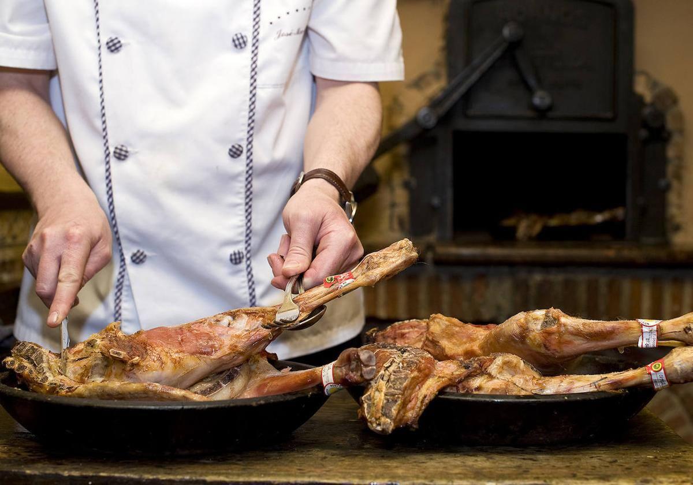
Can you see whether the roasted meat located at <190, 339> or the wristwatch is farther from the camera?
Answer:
wristwatch
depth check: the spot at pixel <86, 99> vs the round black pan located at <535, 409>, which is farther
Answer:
spot at pixel <86, 99>
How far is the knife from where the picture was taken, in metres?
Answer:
1.31
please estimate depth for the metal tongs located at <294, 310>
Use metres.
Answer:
1.26
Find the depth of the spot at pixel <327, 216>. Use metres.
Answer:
1.37
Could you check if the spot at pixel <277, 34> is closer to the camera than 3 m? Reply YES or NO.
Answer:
YES
